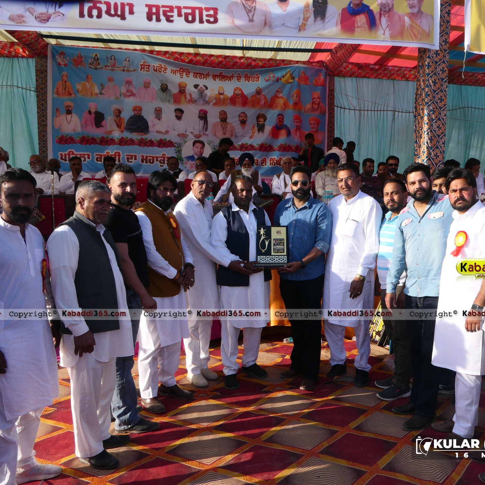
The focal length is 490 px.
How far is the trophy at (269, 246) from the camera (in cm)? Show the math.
Endpoints: (271, 226), (271, 267)
Actual size ≈ 32.0 cm
Size in pixels = 267 − 226 = 41 px
Distance = focal length × actual size ÷ size in pixels = 490 × 32.0 ÷ 41 = 382.4 cm
